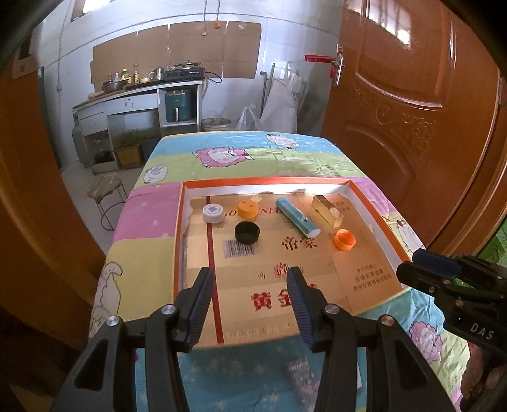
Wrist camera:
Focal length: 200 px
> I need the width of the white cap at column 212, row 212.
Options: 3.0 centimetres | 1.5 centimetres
3.0 centimetres
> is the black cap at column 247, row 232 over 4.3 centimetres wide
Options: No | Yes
No
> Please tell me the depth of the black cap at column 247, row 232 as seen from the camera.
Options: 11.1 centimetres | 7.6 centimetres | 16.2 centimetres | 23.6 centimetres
23.6 centimetres
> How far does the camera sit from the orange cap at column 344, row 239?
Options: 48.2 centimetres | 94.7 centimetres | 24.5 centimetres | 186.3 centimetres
24.5 centimetres
